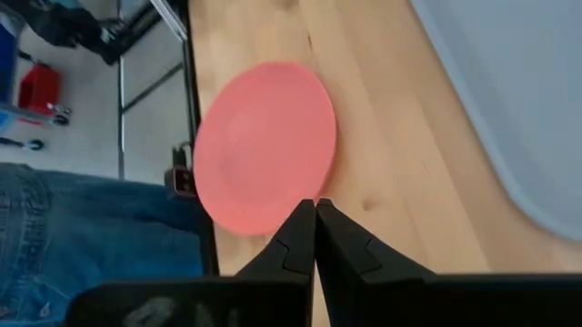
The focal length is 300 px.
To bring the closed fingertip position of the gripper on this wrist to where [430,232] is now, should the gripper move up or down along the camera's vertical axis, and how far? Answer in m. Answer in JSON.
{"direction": "down", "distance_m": 0.049}

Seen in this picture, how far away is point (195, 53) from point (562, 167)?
562mm

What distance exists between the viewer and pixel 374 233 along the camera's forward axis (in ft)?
1.026

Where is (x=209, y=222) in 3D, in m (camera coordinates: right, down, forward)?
(-0.125, 0.093, 0.449)

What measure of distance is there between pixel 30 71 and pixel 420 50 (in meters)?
4.380

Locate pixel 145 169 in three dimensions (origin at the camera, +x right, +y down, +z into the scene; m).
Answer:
(-1.089, 0.052, 2.180)

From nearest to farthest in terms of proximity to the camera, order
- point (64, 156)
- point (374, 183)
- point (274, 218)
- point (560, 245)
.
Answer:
point (560, 245) → point (374, 183) → point (274, 218) → point (64, 156)

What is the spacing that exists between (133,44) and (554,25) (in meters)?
0.802

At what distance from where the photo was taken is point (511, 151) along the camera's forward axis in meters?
0.260

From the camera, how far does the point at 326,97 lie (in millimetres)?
361

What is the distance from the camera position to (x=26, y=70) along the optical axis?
10.909ft

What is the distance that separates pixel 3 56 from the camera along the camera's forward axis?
312.9 cm

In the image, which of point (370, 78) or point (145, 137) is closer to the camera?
point (370, 78)

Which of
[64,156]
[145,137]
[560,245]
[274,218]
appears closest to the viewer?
[560,245]

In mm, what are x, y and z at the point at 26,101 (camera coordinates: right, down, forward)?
(-2851, -661, 3132)

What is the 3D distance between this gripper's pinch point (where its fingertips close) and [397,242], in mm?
222

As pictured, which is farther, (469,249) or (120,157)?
(120,157)

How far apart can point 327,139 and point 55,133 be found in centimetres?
396.2

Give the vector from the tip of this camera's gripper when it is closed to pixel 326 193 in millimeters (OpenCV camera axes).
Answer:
(32, 18, 244)

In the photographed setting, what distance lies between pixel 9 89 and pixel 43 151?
699mm

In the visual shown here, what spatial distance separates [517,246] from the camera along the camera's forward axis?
0.804 feet

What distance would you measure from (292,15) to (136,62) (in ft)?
8.531

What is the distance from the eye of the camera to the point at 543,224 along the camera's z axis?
23.6 centimetres

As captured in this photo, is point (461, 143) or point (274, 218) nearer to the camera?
point (461, 143)

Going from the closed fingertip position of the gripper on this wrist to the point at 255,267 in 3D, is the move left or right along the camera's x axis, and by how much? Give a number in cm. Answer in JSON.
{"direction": "left", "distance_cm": 1.8}

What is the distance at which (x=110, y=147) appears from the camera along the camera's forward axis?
8.295 feet

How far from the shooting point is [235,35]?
0.507m
